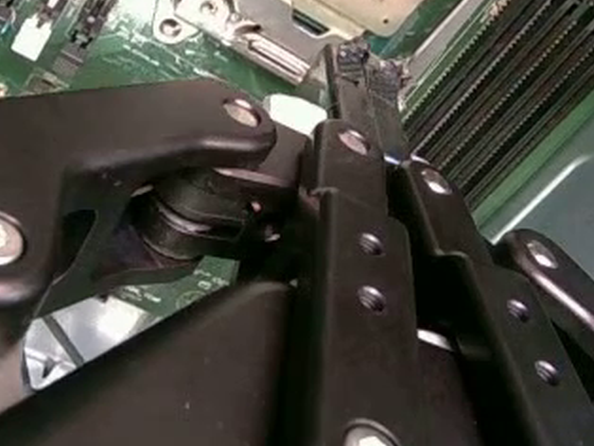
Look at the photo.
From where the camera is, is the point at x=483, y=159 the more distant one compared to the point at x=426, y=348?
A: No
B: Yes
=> B
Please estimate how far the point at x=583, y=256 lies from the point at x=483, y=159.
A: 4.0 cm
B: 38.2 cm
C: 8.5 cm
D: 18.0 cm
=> A
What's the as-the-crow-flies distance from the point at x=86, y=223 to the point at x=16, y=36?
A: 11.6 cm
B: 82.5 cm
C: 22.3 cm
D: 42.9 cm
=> A
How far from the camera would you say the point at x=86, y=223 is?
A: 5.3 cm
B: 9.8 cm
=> B
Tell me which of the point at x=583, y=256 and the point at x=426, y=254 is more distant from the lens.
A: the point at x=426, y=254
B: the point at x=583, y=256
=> B
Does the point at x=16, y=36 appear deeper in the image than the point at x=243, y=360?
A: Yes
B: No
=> A
